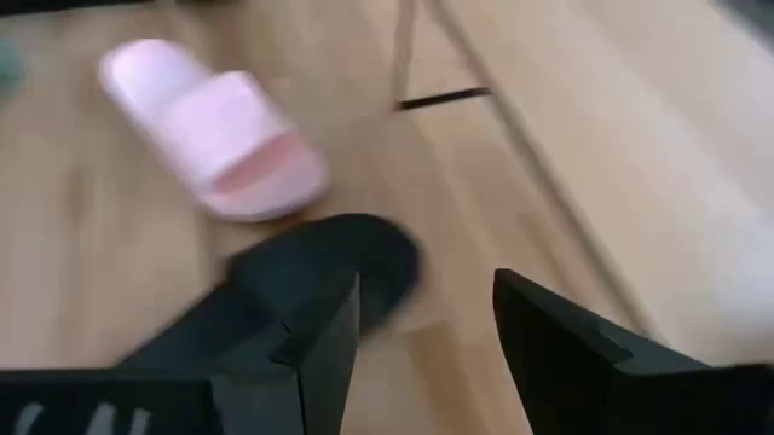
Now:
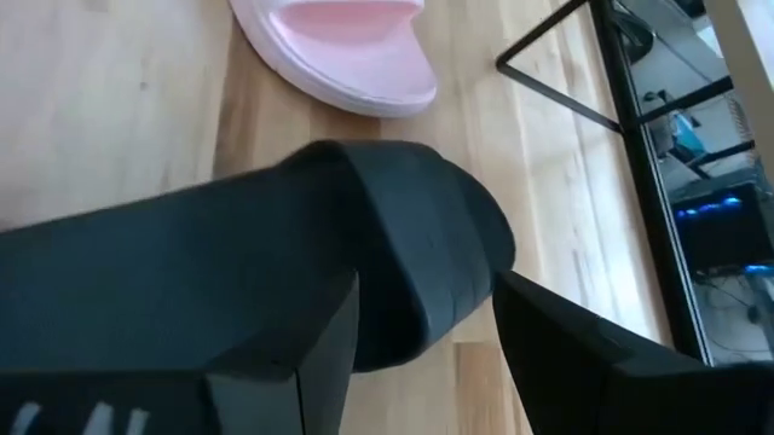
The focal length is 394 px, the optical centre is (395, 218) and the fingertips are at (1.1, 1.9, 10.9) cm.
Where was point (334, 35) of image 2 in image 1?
[251, 178]
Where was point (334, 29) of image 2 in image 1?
[247, 177]
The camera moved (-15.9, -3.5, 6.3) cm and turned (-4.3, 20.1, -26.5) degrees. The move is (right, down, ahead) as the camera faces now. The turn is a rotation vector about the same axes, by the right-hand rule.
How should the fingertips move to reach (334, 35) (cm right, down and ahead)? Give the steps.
Match in image 1: (251, 178)
Lens distortion: small
Corrected for the turn = (251, 178) rotated by (4.3, -20.1, 26.5) degrees = (116, 26)
Parallax in x = 116 − 334 = -218 px
Pixels from centre = 116 − 395 = -279 px
Depth = (focal length × move right − pixels from centre × move ahead) / parallax = (394 × (-15.9) − (-279) × 6.3) / (-218) = (-6264.6 − (-1757.7)) / (-218) = -4506.9 / (-218) = 20.7 cm
Right of the camera = (x − centre x) × depth / focal length = (334 − 395) × 20.7 / 394 = -3.2 cm
Down from the camera = (y − centre y) × depth / focal length = (35 − 218) × 20.7 / 394 = -9.6 cm
Offset = (right, down, depth) − fingertips = (-3.2, -9.6, 20.7) − (1.1, 1.9, 10.9) = (-4.3, -11.5, 9.8) cm
Between the fingers? no
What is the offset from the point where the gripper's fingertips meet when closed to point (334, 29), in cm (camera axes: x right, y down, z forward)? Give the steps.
Match in image 1: (247, 177)
Lens distortion: small
Corrected for the turn = (247, 177) rotated by (4.3, -20.1, 26.5) degrees = (111, 22)
Parallax in x = 111 − 334 = -223 px
Pixels from centre = 111 − 395 = -284 px
Depth = (focal length × move right − pixels from centre × move ahead) / parallax = (394 × (-15.9) − (-284) × 6.3) / (-223) = (-6264.6 − (-1789.2)) / (-223) = -4475.4 / (-223) = 20.1 cm
Right of the camera = (x − centre x) × depth / focal length = (334 − 395) × 20.1 / 394 = -3.1 cm
Down from the camera = (y − centre y) × depth / focal length = (29 − 218) × 20.1 / 394 = -9.6 cm
Offset = (right, down, depth) − fingertips = (-3.1, -9.6, 20.1) − (1.1, 1.9, 10.9) = (-4.2, -11.5, 9.2) cm
Between the fingers? no
